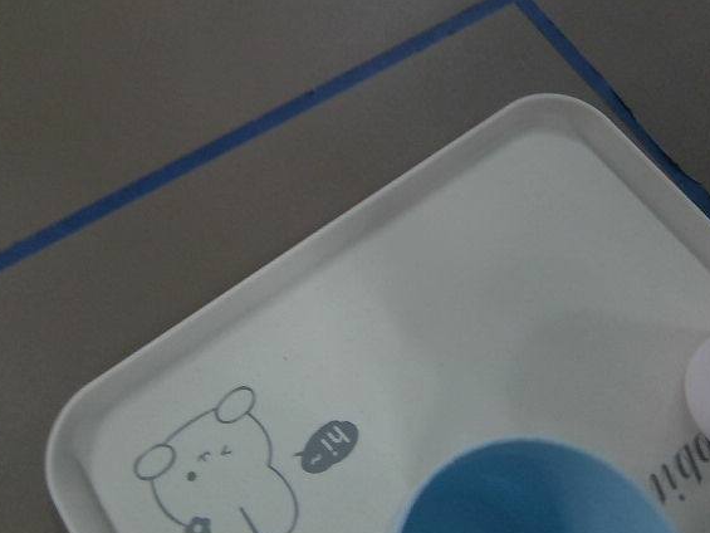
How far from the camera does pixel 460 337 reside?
0.946ft

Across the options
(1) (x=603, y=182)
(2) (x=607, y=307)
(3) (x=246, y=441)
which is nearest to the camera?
(3) (x=246, y=441)

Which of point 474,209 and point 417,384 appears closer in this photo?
point 417,384

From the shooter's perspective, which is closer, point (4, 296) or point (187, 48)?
point (4, 296)

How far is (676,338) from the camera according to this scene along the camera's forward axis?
28.8 centimetres

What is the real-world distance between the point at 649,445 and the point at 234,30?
0.328 metres

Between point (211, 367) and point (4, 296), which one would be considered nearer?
point (211, 367)

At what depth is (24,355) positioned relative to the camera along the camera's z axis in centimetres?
29.3

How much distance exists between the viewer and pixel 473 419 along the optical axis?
0.899ft

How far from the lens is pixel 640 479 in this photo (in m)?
0.263

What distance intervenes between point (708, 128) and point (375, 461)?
266 millimetres

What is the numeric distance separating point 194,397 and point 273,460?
48 millimetres

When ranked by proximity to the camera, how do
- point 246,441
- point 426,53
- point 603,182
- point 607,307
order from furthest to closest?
point 426,53 → point 603,182 → point 607,307 → point 246,441

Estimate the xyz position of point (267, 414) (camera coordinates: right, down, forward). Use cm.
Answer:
(-4.1, 6.9, 27.4)

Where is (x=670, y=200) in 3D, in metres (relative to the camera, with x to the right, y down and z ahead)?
(0.166, -0.035, 0.310)

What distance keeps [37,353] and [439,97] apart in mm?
262

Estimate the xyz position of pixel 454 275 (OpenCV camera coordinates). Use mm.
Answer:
(51, 5, 300)

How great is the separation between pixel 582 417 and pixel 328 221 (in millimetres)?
159

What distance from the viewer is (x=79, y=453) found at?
10.69 inches

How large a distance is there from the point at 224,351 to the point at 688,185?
26.4 cm

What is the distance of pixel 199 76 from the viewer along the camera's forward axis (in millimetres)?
356

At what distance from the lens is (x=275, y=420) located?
10.76 inches

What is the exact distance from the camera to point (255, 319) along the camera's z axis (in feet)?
0.955
